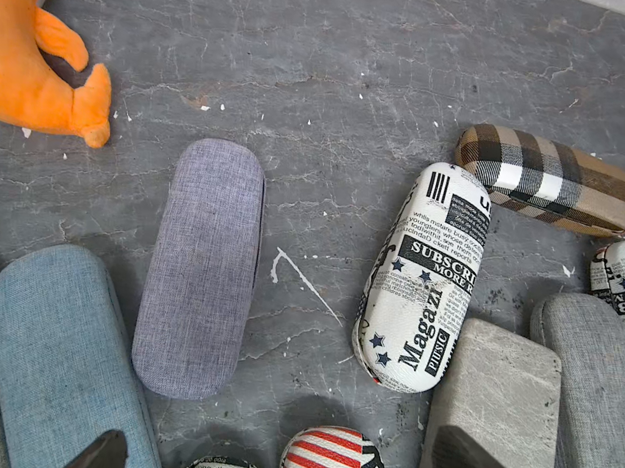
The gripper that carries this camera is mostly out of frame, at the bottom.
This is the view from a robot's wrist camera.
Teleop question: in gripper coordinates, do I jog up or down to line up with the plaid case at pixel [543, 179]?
up

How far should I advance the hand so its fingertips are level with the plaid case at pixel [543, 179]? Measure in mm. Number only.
194

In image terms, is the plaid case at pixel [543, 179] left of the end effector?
no

